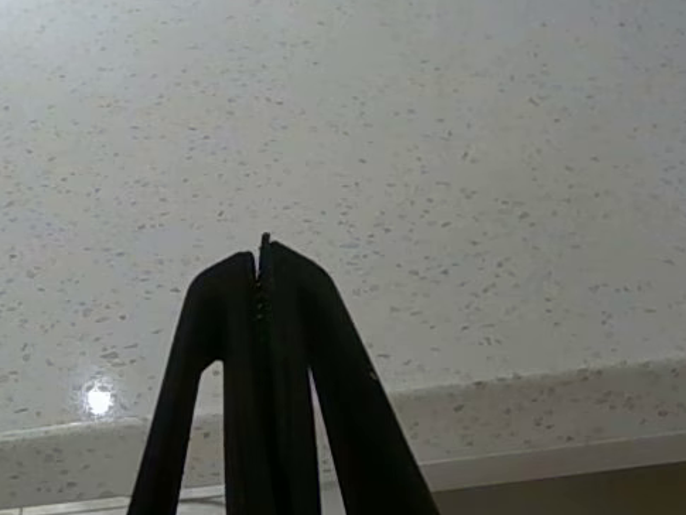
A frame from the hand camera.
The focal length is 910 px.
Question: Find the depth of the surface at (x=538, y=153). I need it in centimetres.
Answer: 42.1 centimetres

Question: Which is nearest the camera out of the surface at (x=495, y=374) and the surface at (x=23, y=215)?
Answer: The surface at (x=495, y=374)

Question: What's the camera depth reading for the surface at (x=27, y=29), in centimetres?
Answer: 52.0 centimetres

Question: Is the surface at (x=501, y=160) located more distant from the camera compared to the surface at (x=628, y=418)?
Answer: Yes

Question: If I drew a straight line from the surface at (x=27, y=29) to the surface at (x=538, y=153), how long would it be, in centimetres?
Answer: 30.0 centimetres

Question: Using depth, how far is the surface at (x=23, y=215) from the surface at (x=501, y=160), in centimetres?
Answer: 21.0 centimetres

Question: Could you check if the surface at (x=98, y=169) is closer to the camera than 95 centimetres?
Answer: Yes

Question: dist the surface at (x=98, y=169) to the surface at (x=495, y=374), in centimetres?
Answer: 20.2 centimetres

